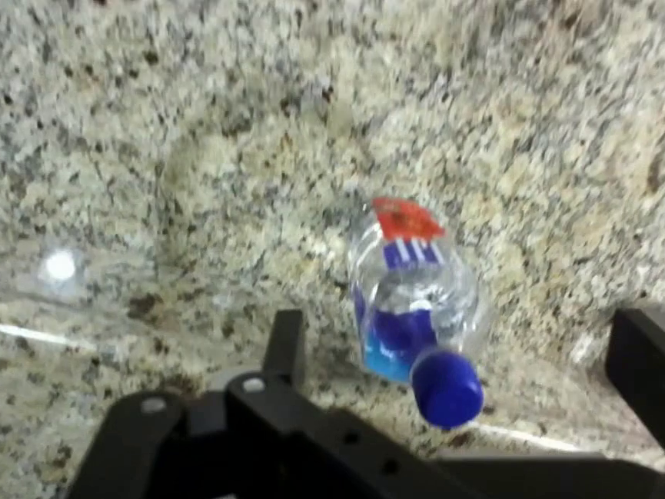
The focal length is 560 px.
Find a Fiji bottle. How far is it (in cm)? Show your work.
Location: (413, 307)
Edge pixels: (356, 319), (479, 307)
Size in the image = √((479 - 356)² + (319 - 307)²) = 124 px
Real size ≈ 6.8 cm
Distance = focal length × real size / size in the image = 560 × 6.8 / 124 = 30.7 cm
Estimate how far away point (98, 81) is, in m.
0.340
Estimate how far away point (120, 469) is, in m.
0.090
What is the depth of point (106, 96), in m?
0.345
